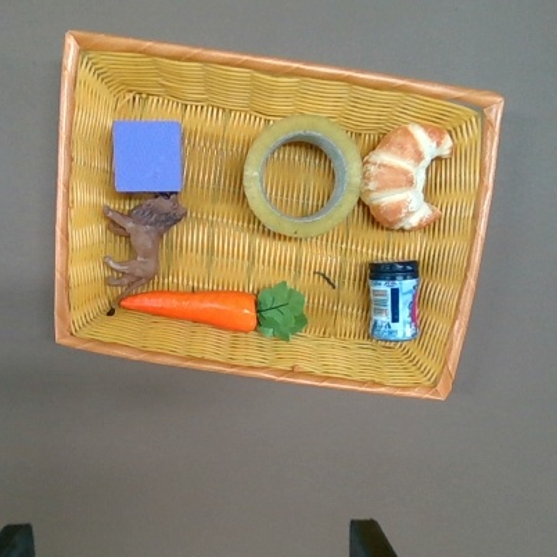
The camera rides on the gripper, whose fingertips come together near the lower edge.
Query: Determine if the end effector, advanced 18 cm along its pointing direction, would still be short of the tape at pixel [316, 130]. (yes/no)
Result: yes
Query: Side of the tape with respect to the end effector: left or right?
Result: From what I can see, right.
Query: sideways + vertical offset from gripper axis to the basket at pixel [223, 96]
Result: You'd go 0.9 cm right and 24.3 cm up.
Query: How far in front of the end effector tip, along its axis, is the basket?
Result: Around 36.8 cm to go.
Query: Sideways distance, fingertips to the purple cube?
Result: Something like 5.8 cm left.
Query: How far should I advance the hand so its fingertips are level with the purple cube?
Result: 33.3 cm.
Query: vertical gripper-frame offset to the purple cube?
Result: You need 18.9 cm up.
